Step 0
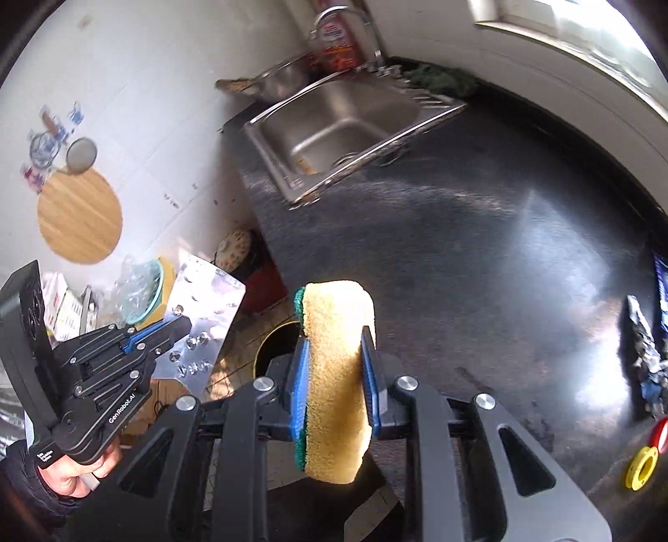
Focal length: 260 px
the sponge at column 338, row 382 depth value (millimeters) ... 95
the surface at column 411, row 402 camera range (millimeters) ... 68
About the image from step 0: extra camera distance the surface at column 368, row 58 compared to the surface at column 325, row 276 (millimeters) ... 257
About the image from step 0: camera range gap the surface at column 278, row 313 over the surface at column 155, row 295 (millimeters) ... 387
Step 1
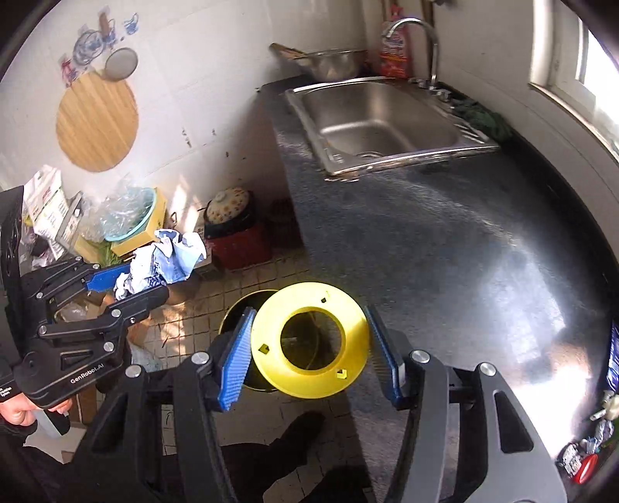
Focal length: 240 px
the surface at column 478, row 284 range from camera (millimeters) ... 226
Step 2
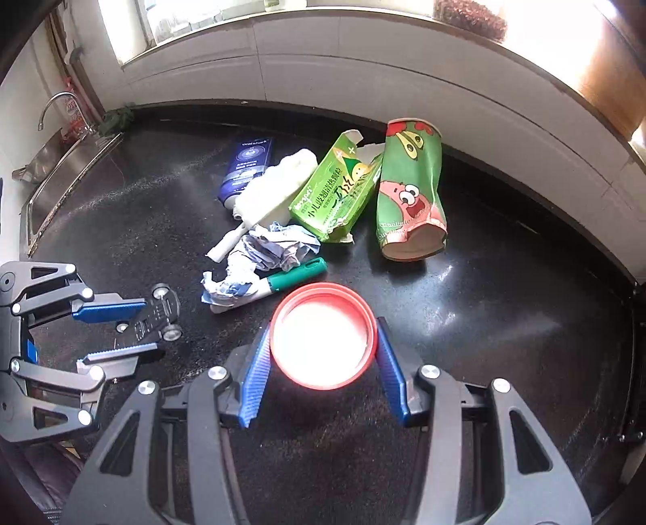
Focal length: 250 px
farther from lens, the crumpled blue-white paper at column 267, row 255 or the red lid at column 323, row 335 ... crumpled blue-white paper
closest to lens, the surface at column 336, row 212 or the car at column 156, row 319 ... car at column 156, row 319
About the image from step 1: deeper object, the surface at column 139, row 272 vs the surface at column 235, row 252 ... surface at column 235, row 252
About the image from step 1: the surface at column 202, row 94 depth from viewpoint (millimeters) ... 691
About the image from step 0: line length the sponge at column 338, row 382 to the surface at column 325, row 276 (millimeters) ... 222
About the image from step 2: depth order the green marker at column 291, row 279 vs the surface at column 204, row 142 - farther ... surface at column 204, row 142
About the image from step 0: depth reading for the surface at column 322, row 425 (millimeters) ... 90
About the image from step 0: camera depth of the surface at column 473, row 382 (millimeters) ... 202
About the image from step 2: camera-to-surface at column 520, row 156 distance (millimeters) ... 176
